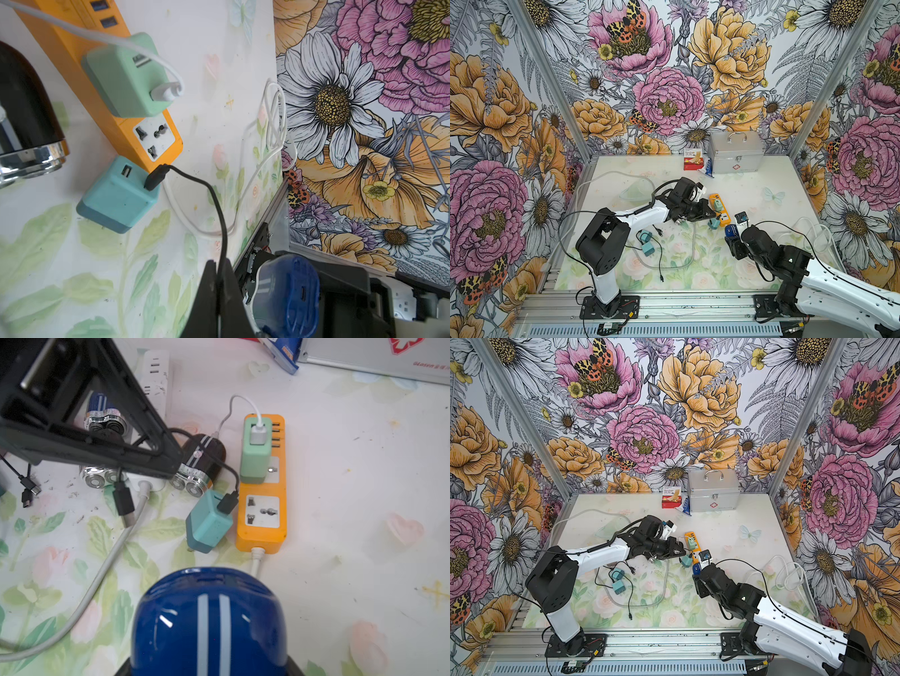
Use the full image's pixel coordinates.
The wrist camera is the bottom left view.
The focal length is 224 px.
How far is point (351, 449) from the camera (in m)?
0.286
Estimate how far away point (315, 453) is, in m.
0.286
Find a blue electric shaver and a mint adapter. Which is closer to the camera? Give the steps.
Blue electric shaver: at (207, 626), depth ≈ 6.4 cm
Mint adapter: at (256, 456), depth ≈ 19.9 cm
Compare the depths: 6.4 < 19.9
Closer to the camera: blue electric shaver
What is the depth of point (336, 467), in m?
0.277
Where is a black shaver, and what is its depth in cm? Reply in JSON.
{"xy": [202, 463], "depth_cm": 24.8}
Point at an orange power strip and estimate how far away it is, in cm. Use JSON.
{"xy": [261, 509], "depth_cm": 22.6}
